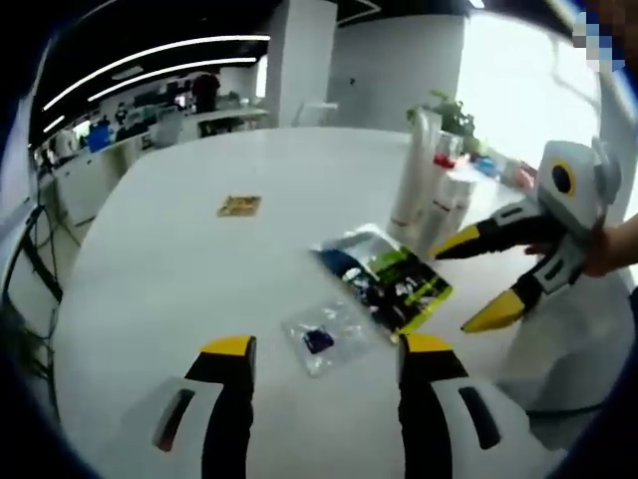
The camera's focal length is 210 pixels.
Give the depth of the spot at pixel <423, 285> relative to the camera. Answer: 23.4 cm
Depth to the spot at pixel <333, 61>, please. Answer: 275.2 cm
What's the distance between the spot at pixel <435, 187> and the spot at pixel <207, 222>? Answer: 34.0 cm
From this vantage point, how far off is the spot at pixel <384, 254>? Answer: 27.1 cm
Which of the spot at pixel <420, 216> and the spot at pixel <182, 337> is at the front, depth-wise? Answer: the spot at pixel <182, 337>
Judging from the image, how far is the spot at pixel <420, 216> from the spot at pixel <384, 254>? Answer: 7.5 cm
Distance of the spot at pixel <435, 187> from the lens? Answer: 25.2 cm
